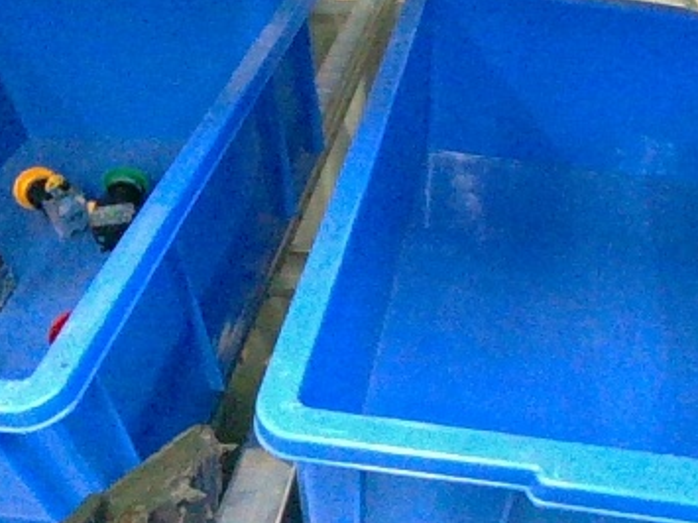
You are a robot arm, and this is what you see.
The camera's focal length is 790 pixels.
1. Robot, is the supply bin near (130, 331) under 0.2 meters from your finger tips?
No.
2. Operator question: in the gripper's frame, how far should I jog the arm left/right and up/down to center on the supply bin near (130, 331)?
Left: 0.172 meters, then down: 0.144 meters.
